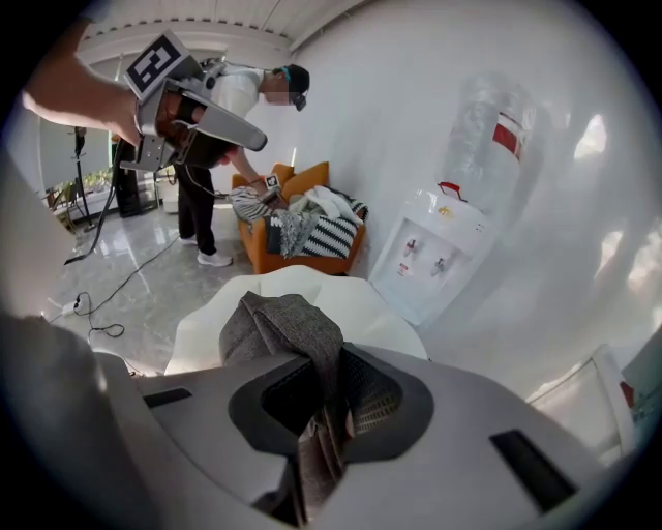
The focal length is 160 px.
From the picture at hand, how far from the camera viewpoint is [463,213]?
314 mm

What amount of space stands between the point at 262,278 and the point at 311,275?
0.20 meters

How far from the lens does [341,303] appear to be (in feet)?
1.58

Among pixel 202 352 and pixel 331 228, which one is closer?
pixel 202 352

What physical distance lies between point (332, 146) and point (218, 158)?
117.9 cm

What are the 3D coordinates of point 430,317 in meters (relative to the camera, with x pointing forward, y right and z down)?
(0.416, 0.290, 0.159)

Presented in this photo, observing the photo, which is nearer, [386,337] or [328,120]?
[386,337]

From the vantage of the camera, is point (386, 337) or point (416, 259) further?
point (416, 259)

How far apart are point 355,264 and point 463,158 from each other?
33.17 inches

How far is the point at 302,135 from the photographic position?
1.34m

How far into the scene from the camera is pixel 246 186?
1516mm

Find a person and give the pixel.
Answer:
(242,89)

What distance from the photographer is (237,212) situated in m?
1.05

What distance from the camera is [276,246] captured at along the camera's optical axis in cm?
63.4

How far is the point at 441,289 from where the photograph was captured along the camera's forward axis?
1.287 feet

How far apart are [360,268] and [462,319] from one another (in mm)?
658

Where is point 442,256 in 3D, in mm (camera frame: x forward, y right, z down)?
(381, 297, -24)

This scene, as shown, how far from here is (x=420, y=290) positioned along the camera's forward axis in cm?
45.1
